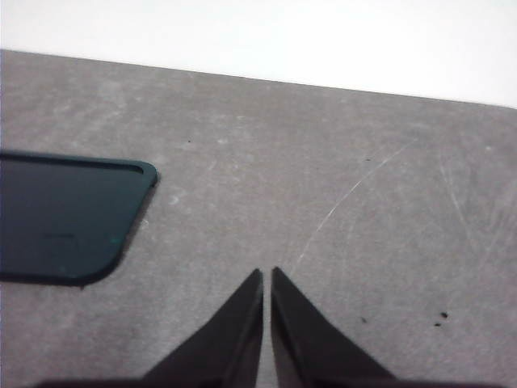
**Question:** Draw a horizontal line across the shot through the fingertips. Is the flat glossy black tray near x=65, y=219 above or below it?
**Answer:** above

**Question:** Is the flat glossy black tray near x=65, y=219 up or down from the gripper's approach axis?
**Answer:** down

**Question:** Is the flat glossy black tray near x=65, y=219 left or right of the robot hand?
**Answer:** left

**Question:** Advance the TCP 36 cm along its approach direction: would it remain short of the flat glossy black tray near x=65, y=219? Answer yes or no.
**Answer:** no

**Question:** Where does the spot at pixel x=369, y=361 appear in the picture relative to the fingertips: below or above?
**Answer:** below

